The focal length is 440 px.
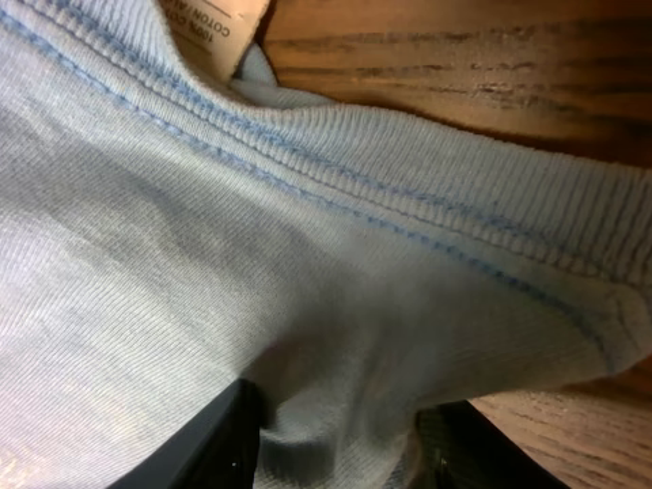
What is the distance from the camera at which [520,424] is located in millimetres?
97

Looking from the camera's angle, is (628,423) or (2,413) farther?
(2,413)

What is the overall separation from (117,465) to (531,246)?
0.445 ft

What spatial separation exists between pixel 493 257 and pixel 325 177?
0.114 feet

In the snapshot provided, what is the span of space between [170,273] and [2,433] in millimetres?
107

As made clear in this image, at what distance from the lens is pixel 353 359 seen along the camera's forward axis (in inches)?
3.67

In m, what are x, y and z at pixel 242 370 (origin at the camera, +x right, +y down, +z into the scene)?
(-0.019, 0.029, 0.103)

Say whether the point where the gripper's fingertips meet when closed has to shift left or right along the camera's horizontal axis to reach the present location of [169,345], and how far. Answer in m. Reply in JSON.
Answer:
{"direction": "left", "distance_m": 0.041}

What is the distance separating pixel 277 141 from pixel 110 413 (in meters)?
0.097

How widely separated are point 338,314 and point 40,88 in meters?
0.086

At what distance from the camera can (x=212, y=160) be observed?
0.093m

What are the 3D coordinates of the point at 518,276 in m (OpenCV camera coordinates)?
(0.034, 0.006, 0.077)

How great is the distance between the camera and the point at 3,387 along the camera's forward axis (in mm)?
143

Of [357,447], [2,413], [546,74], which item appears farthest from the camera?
[2,413]

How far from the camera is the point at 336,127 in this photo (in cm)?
8.3

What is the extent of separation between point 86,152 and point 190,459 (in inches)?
3.03

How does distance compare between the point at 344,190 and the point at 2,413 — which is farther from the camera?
the point at 2,413

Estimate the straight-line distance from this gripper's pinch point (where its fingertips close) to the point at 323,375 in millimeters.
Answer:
7

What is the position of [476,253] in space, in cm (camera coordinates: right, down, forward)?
(2.7, 0.2, 7.9)

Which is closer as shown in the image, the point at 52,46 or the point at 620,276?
the point at 620,276

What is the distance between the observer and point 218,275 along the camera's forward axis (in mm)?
98

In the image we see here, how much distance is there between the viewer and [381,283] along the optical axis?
88 mm

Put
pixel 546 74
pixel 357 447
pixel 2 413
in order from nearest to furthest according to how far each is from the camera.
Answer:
pixel 546 74 → pixel 357 447 → pixel 2 413

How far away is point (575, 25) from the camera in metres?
0.065

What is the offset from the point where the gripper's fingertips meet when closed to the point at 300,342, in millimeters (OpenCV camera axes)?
(-8, -13, 2)

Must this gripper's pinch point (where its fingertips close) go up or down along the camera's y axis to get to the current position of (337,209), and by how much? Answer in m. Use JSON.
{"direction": "up", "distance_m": 0.041}

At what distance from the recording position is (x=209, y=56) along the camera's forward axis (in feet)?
0.299
